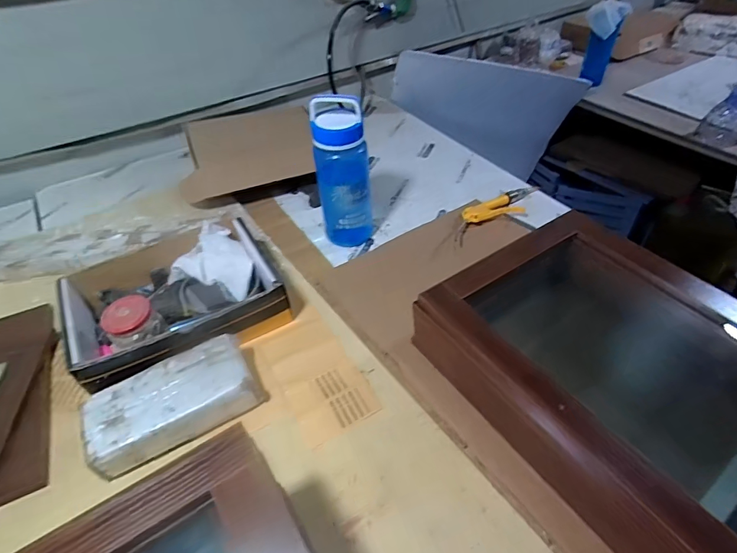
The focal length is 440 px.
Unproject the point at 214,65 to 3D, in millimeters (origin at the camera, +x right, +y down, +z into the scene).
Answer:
(-426, -586, 1229)

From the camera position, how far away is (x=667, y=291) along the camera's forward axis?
0.62 meters

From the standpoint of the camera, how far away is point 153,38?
44.65 inches

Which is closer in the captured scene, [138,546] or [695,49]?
[138,546]

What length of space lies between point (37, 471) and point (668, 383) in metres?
0.94

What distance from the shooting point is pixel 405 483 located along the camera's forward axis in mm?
544

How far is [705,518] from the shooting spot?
0.39 meters

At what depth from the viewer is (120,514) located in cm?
36.9

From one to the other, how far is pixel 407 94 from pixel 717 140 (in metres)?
0.92

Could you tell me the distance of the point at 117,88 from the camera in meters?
1.13

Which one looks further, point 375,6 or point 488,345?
point 375,6

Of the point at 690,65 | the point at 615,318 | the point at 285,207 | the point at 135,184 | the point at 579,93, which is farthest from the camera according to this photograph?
the point at 690,65

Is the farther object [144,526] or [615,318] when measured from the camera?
[615,318]

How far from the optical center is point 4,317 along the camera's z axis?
32.55 inches

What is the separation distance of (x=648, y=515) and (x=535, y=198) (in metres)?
0.77

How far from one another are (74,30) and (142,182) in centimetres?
35.7

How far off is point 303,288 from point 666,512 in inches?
23.87

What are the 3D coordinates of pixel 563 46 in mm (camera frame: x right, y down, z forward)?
(755, -891, 1651)

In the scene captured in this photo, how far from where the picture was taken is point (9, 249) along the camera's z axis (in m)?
0.88

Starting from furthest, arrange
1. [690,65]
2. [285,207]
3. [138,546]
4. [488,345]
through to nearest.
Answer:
[690,65] → [285,207] → [488,345] → [138,546]

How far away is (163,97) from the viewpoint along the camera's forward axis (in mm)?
1203

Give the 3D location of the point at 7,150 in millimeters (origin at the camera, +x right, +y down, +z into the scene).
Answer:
(-842, -294, 1061)

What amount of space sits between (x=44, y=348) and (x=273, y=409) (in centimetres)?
40.2
